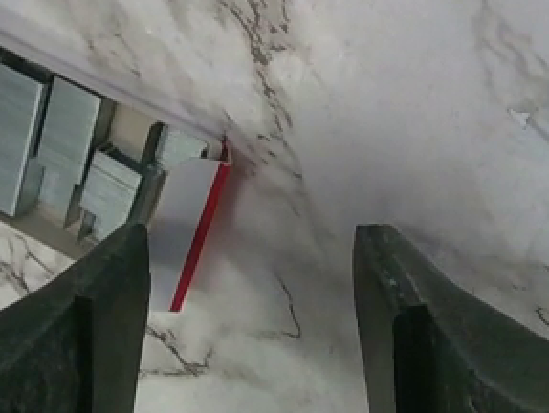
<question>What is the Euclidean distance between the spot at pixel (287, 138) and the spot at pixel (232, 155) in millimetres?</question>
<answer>roughly 13 millimetres</answer>
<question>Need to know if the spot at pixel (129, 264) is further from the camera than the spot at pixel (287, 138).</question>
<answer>no</answer>
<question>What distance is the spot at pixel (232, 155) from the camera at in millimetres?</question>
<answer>It's 158 millimetres away.</answer>
